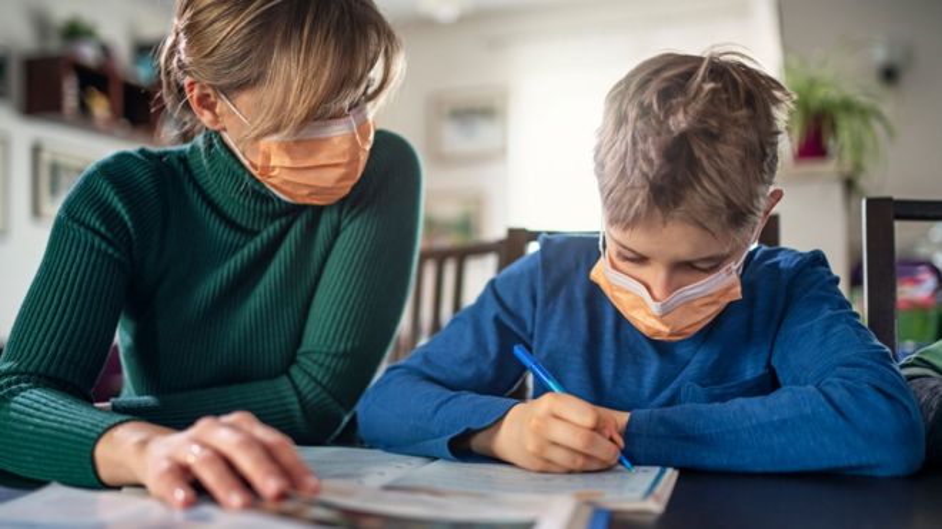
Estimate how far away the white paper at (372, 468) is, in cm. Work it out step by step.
Edges: (298, 448), (428, 462)
Actual size ≈ 11.7 cm
Size in the image = √((428 - 298)² + (462 - 448)²) = 131 px
Focal length ≈ 820 px
Distance = focal length · actual size / size in the image = 820 · 11.7 / 131 = 73.2 cm
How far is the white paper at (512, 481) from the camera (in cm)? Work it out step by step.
Edges: (396, 478), (658, 486)
Actual size ≈ 20.9 cm
Size in the image = √((658 - 396)² + (486 - 478)²) = 262 px
Distance = focal length · actual size / size in the image = 820 · 20.9 / 262 = 65.4 cm
